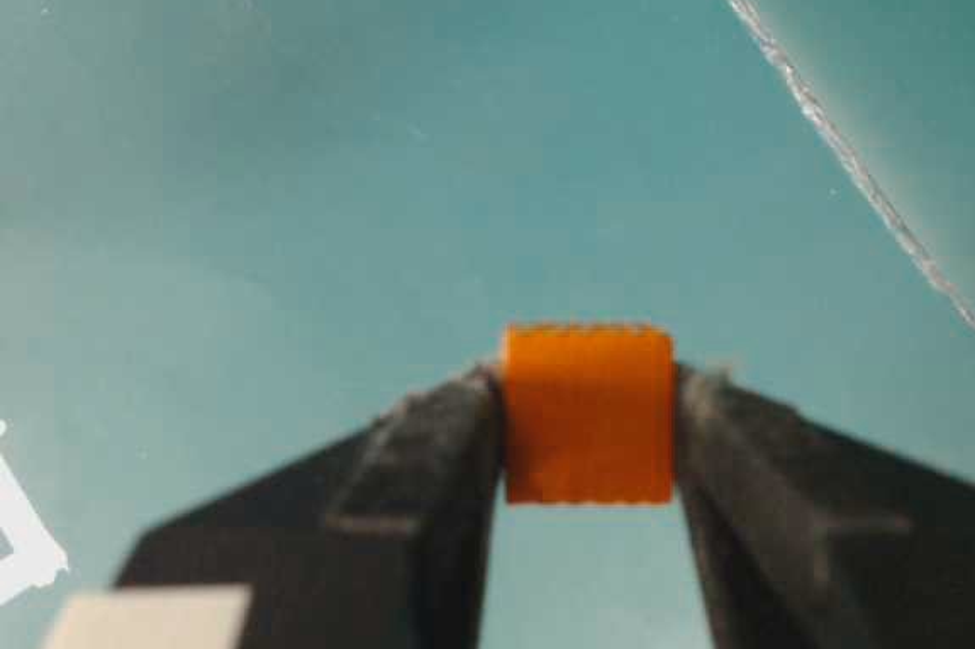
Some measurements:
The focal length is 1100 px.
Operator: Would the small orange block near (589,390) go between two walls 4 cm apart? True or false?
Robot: True.
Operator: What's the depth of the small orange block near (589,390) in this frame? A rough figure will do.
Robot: 5 in.
